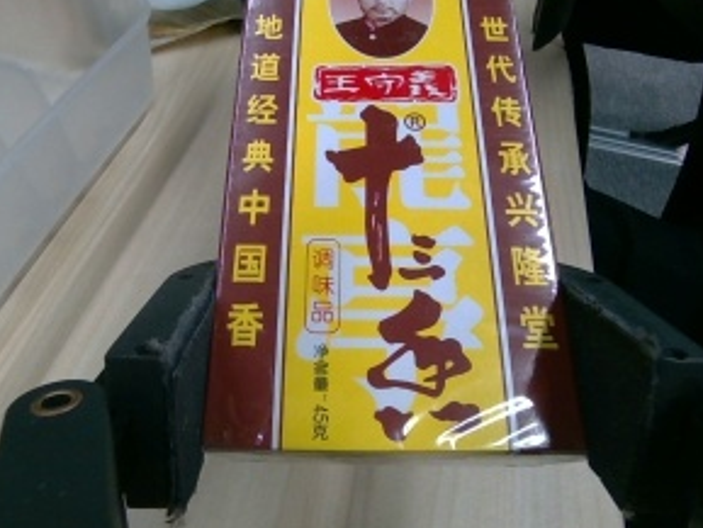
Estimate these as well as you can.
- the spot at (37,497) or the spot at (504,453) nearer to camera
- The spot at (37,497), by the look of it.
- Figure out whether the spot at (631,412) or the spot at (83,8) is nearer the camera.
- The spot at (631,412) is the nearer one.
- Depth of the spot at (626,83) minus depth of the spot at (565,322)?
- It's 144.6 centimeters farther away.
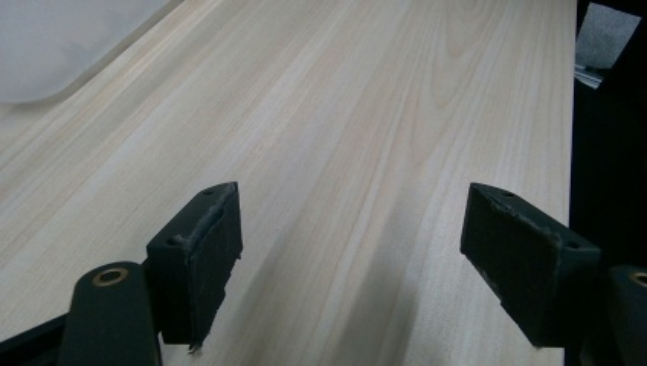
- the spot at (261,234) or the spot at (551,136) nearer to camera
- The spot at (261,234), by the look of it.
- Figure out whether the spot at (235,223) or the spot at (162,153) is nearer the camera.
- The spot at (235,223) is the nearer one.
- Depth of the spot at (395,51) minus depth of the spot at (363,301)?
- It's 6.8 centimeters farther away.
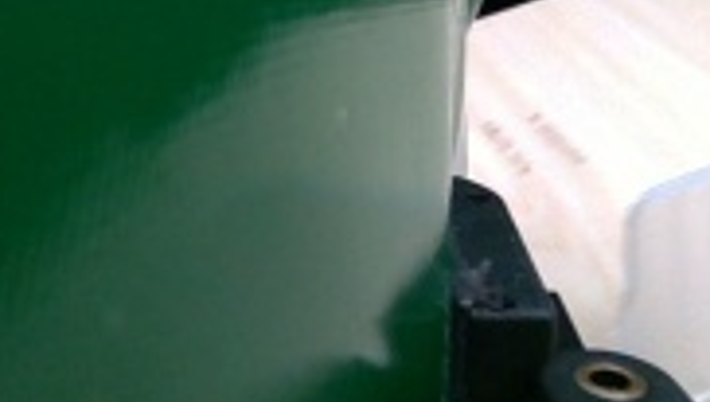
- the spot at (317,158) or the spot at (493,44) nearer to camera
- The spot at (317,158), by the look of it.
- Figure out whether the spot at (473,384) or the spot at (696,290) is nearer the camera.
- The spot at (473,384) is the nearer one.
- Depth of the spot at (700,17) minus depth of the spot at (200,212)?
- It's 44.5 centimeters farther away.
